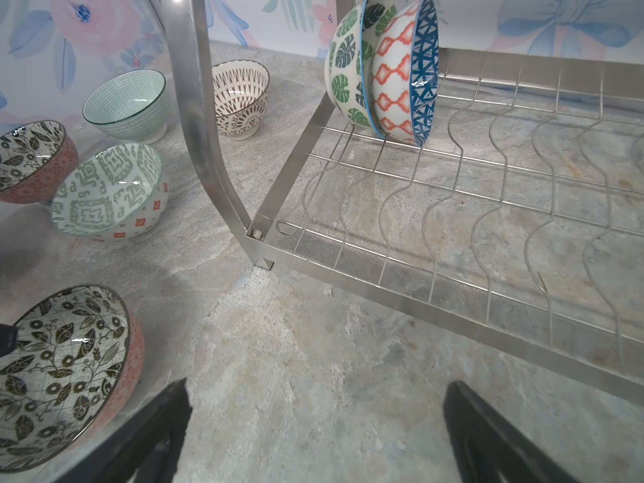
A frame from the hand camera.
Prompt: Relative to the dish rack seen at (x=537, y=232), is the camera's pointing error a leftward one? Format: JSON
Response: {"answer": "yes"}

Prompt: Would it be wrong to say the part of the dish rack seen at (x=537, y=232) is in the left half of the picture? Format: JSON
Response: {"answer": "yes"}

